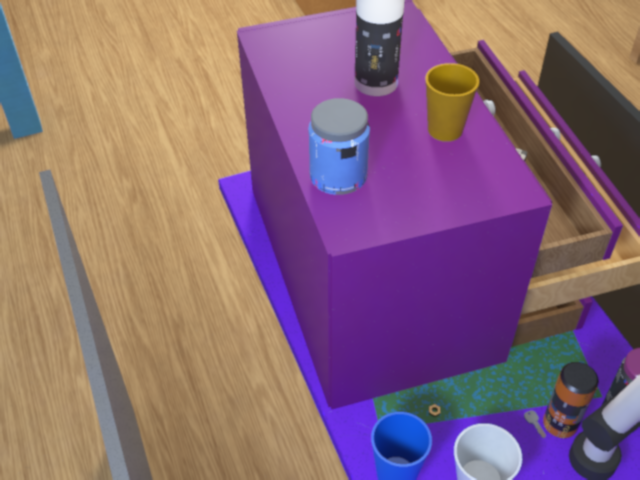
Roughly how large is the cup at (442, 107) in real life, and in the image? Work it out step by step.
True size: about 10.3 cm
Endpoints: (433, 137), (457, 64)
Size in pixels = sqrt((457 - 433)^2 + (137 - 64)^2) = 77 px
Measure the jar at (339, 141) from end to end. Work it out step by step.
True size: about 12.1 cm
Endpoints: (339, 98), (339, 194)
Size in pixels = 194 - 98 = 96 px
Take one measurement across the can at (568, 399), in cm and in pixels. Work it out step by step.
True size: about 5.1 cm
Endpoints: (552, 392), (587, 407)
Size in pixels = sqrt((587 - 552)^2 + (407 - 392)^2) = 38 px
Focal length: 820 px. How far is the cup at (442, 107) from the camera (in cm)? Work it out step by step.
Depth = focal length * true size / size in pixels = 820 * 10.3 / 77 = 109.7 cm
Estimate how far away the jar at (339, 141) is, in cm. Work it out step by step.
Depth = focal length * true size / size in pixels = 820 * 12.1 / 96 = 103.4 cm
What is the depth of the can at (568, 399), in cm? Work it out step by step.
Depth = focal length * true size / size in pixels = 820 * 5.1 / 38 = 110.1 cm
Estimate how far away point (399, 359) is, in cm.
121.9
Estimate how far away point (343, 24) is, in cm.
132.5
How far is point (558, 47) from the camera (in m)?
1.670
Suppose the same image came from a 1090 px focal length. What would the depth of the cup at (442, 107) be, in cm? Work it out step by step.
Depth = focal length * true size / size in pixels = 1090 * 10.3 / 77 = 145.8 cm
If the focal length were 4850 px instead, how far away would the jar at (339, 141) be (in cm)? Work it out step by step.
Depth = focal length * true size / size in pixels = 4850 * 12.1 / 96 = 611.3 cm
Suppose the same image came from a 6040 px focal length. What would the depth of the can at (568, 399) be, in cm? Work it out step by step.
Depth = focal length * true size / size in pixels = 6040 * 5.1 / 38 = 810.6 cm
